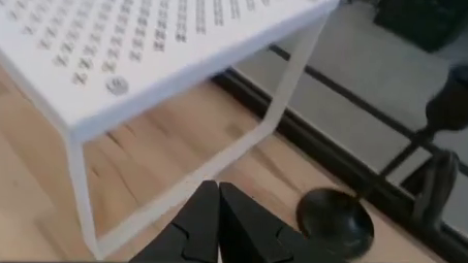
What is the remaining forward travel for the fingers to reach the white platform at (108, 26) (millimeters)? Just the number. 99
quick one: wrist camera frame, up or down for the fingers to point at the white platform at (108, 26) up
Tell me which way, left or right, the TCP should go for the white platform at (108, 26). left
